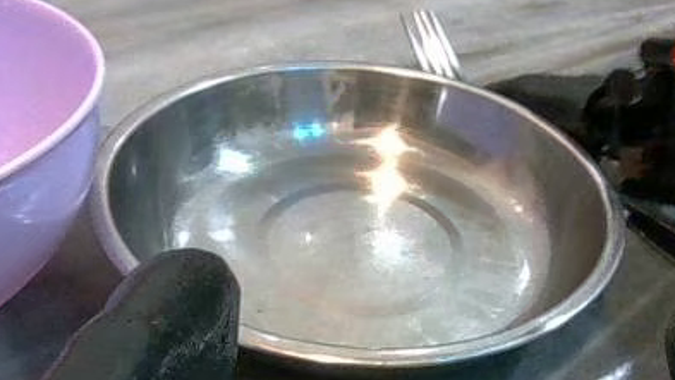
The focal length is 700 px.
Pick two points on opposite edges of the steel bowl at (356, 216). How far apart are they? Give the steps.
True size ≈ 15.0 cm
Endpoints: (93, 216), (619, 216)
Size in pixels = 619 - 93 = 526 px
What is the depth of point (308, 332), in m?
0.20
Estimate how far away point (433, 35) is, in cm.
38.4
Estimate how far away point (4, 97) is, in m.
0.20
